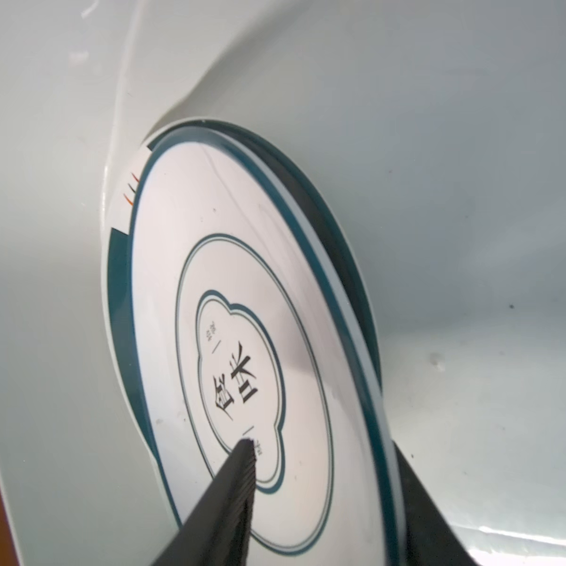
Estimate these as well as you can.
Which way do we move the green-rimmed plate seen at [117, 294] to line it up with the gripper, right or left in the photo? Right
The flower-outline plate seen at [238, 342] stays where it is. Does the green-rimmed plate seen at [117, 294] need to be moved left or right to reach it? Right
